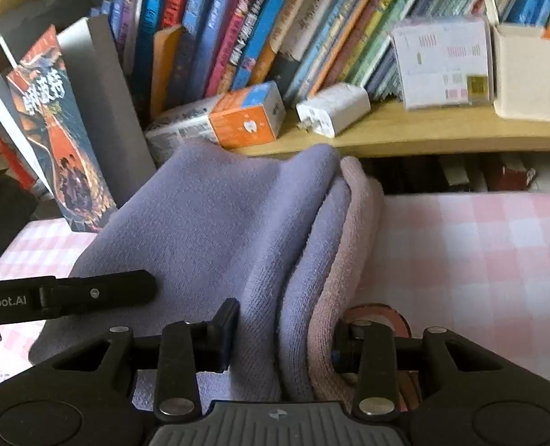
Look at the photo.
Please tell me the depth of the shelf @ column 424, row 133 as seen from the camera. I need it in inches. 9.7 inches
How far from the camera would you say the surface at column 222, row 23 is? I need it in inches. 11.0 inches
The surface at column 377, row 2 and the surface at column 449, row 224: distance? I need it in inches. 7.6 inches
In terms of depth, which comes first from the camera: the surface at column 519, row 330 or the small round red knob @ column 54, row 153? not in frame
